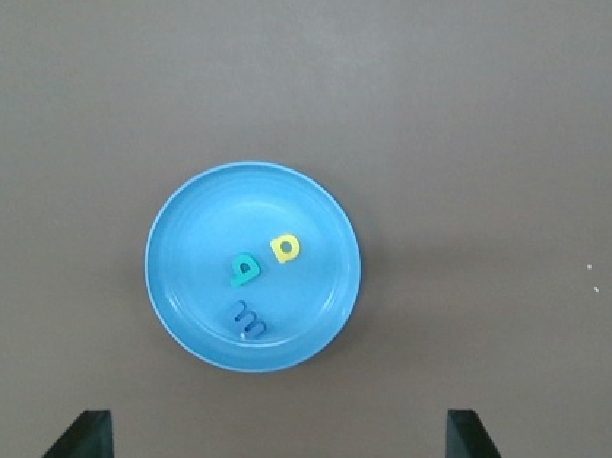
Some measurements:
Prompt: Can you tell how far pixel 345,63 is from the camera? Roughly is fine.
Response: About 511 mm.

Prompt: Can you tell how far the blue plate @ 176,289 is from the camera? Roughly is fine.
Response: About 536 mm.

Prompt: For this image, determine the depth of pixel 83,261. Roughly is fine.
Response: About 547 mm.

Prompt: What depth does the camera see pixel 227,164 at? Roughly is fine.
Response: About 502 mm.

Prompt: What is the direct line distance between pixel 345,63 and the blue plate @ 176,289? Roughly is fine.
Response: About 262 mm.

Prompt: What's the range from the camera to pixel 406,304? Roughly is fine.
Response: About 546 mm.

